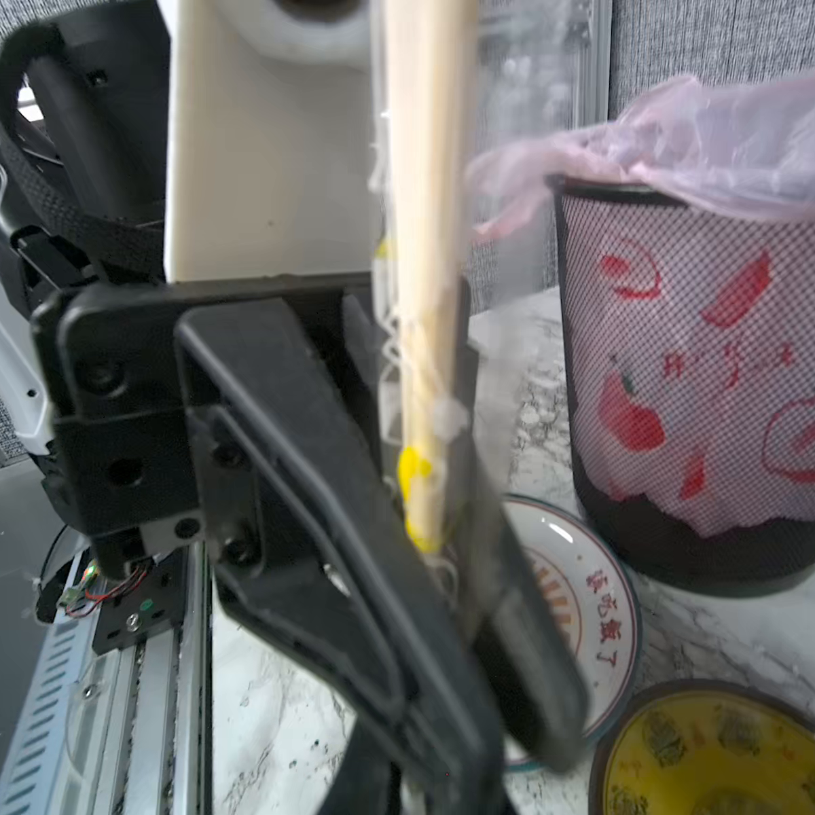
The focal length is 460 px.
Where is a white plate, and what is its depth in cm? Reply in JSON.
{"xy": [581, 575], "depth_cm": 35.0}
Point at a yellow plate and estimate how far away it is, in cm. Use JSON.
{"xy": [708, 748], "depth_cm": 25.5}
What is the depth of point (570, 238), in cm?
28.4
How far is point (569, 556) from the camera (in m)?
0.36
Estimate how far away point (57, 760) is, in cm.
31.5
